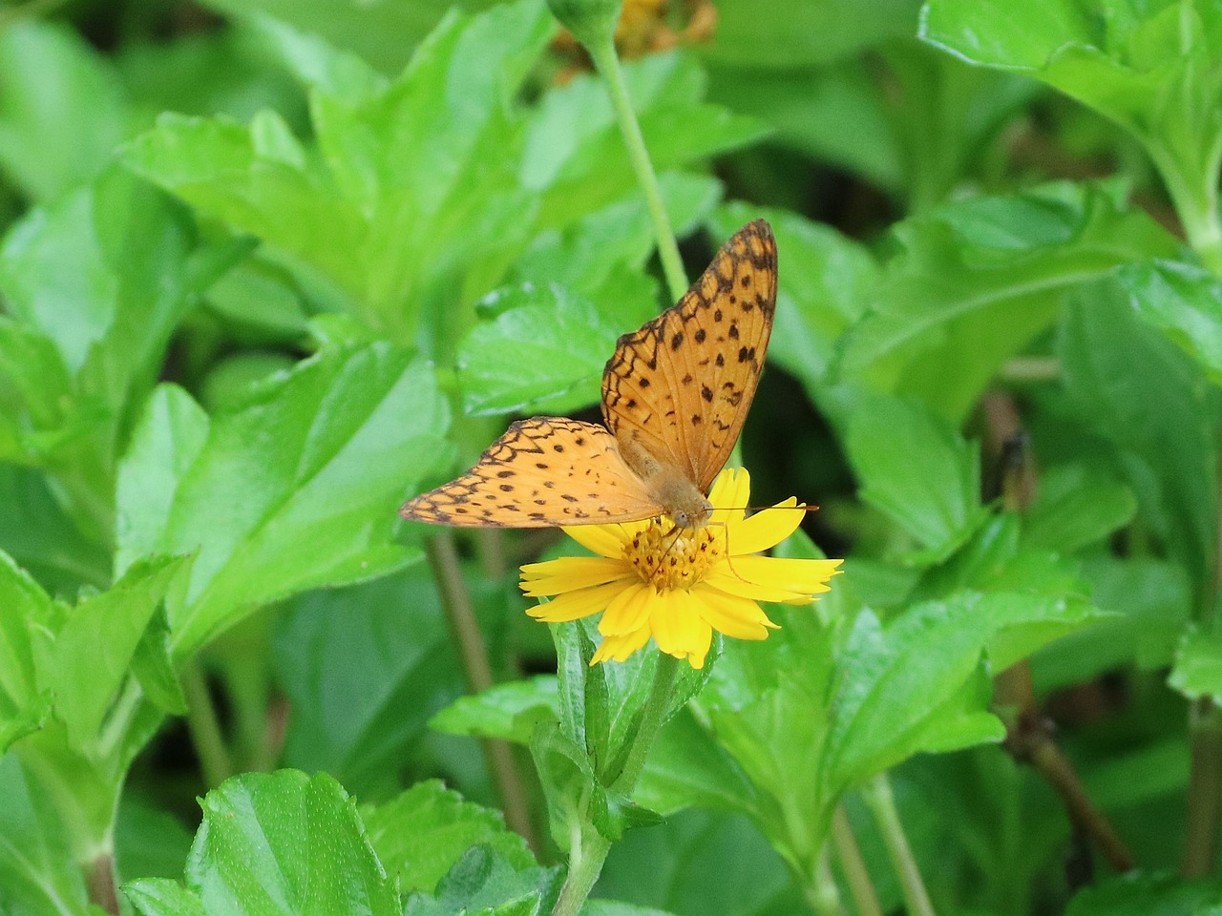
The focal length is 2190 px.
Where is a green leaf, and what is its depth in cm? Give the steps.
Pixel: (987, 287)
Edges: (843, 378), (1125, 199)
Apparent size = √((1125 - 843)² + (378 - 199)²) = 334 px
Real size ≈ 3.5 cm
Distance from the camera = focal length · real size / apparent size = 2190 · 3.5 / 334 = 22.9 cm
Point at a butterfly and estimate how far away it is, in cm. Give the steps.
Pixel: (642, 414)
Edges: (444, 524), (773, 301)
Apparent size = √((773 - 444)² + (524 - 301)²) = 397 px
Real size ≈ 3.4 cm
Distance from the camera = focal length · real size / apparent size = 2190 · 3.4 / 397 = 18.8 cm
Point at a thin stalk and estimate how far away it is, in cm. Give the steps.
Pixel: (478, 678)
Edges: (436, 534), (532, 846)
Apparent size = √((532 - 436)² + (846 - 534)²) = 326 px
Real size ≈ 3.6 cm
Distance from the camera = focal length · real size / apparent size = 2190 · 3.6 / 326 = 24.2 cm
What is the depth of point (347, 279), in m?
0.239
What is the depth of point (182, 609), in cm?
20.2
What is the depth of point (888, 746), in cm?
19.5
